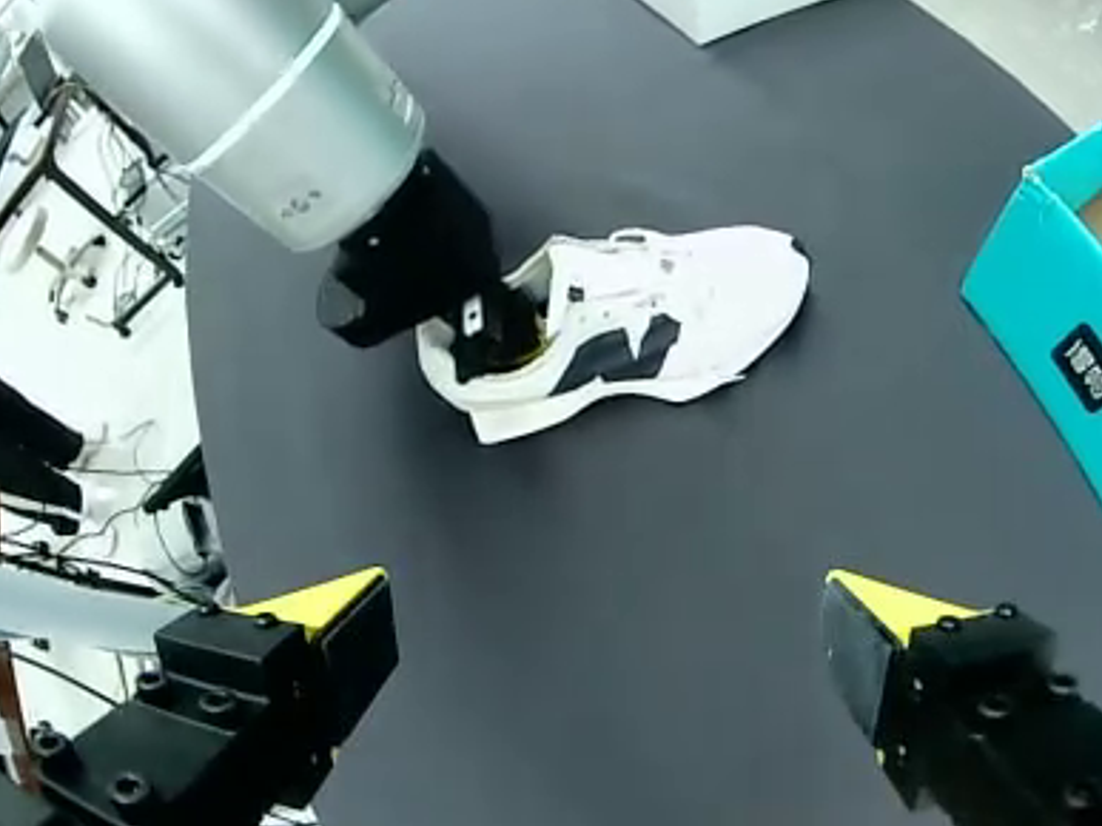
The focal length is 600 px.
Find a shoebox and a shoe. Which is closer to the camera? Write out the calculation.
Shoebox: at (1074, 291), depth ≈ 30.7 cm
Shoe: at (659, 317), depth ≈ 40.0 cm
Comparison: 30.7 < 40.0
Closer to the camera: shoebox
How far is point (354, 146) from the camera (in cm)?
22.1
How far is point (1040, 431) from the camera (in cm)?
38.2
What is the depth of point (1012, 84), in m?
0.523
